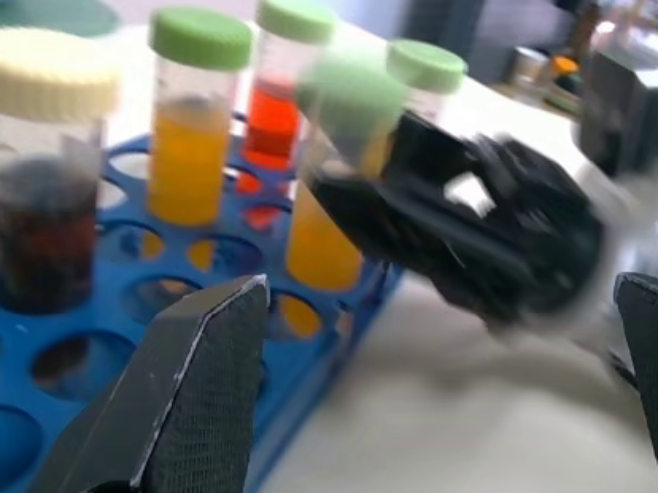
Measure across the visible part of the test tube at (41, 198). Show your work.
Physical size ≈ 7.8 cm
Edge pixels: (41, 29), (41, 314)
Size in the image = 314 - 29 = 285 px
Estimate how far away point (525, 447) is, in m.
0.25
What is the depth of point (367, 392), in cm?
25.4
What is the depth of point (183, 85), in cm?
21.3
